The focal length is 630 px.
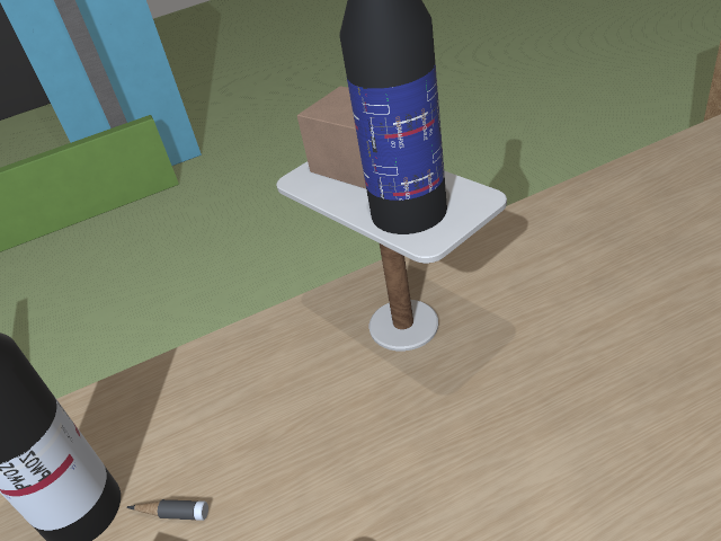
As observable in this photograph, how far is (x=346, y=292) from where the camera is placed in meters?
0.875

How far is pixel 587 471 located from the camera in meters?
0.623

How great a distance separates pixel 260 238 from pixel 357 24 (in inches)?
69.32

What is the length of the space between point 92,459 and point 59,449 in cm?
6.1

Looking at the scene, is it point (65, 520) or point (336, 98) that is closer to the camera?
point (65, 520)

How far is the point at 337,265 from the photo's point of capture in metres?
2.032

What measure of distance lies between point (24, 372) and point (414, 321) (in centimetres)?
45.1

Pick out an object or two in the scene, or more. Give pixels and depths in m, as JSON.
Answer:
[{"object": "marker", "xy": [175, 510], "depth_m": 0.633}, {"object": "bottle", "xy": [7, 422], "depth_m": 0.519}]

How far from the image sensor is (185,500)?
0.641m

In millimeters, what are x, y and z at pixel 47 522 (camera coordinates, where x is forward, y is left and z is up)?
(600, 307, -248)

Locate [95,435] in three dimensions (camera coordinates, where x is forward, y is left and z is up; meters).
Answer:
(0.745, 0.322, -0.201)

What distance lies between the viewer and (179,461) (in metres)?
0.699

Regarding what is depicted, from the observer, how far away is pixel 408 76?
50.8 centimetres

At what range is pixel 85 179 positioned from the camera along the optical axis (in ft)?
7.932

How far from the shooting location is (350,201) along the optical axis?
26.24 inches

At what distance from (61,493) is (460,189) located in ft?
1.617

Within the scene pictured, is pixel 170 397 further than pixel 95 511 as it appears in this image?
Yes

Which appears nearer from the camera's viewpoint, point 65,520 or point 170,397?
point 65,520
